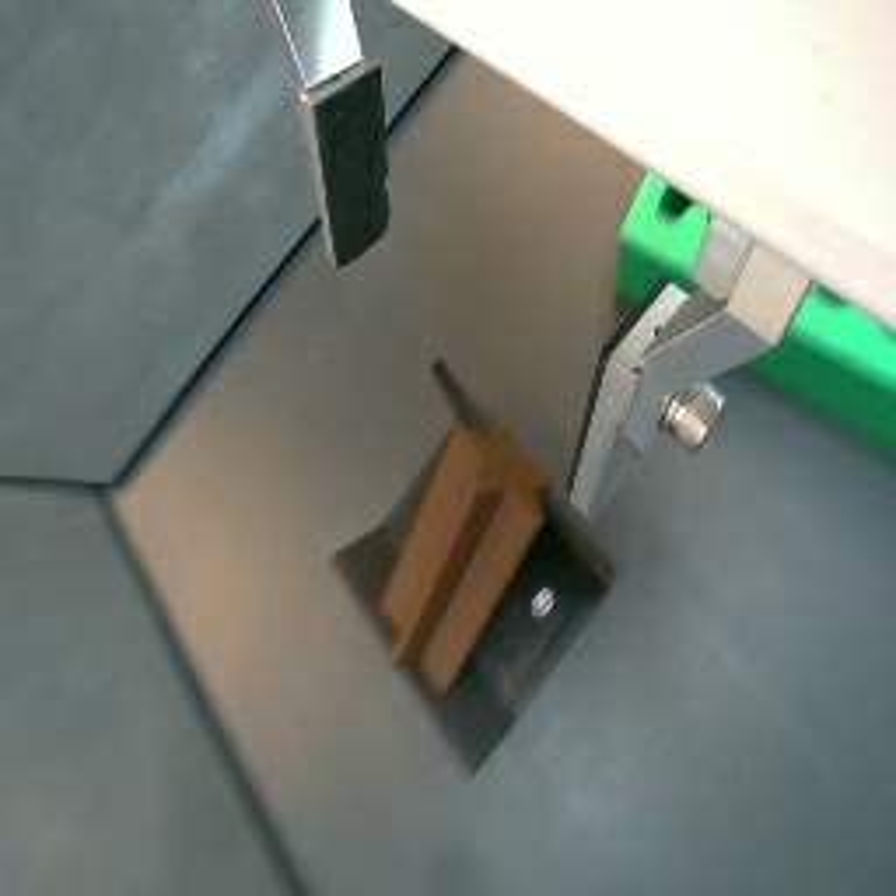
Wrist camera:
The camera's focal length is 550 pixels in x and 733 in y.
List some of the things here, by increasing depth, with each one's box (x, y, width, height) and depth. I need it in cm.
- brown cross-shaped block: [382, 424, 171, 269], 24.5 cm
- green plastic block: [620, 175, 276, 277], 26.7 cm

